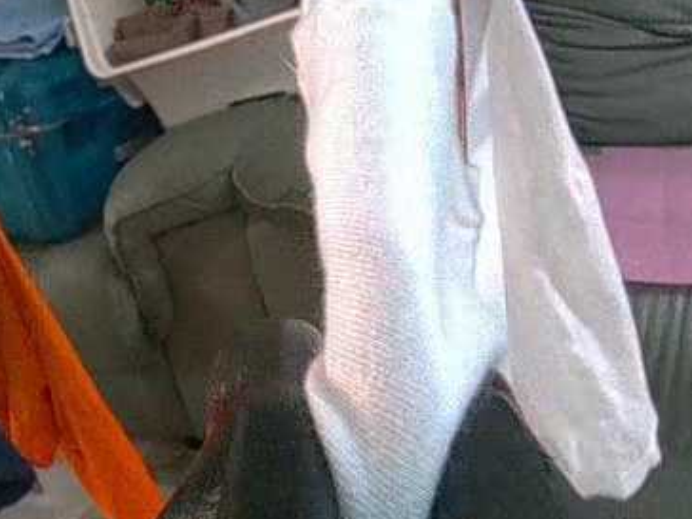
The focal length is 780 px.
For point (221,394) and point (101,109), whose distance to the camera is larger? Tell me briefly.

Looks like point (101,109).

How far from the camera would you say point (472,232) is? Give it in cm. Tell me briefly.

About 8.7 cm.

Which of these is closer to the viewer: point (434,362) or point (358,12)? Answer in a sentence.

Point (434,362) is closest.

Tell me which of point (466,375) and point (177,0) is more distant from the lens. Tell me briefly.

Farther: point (177,0)

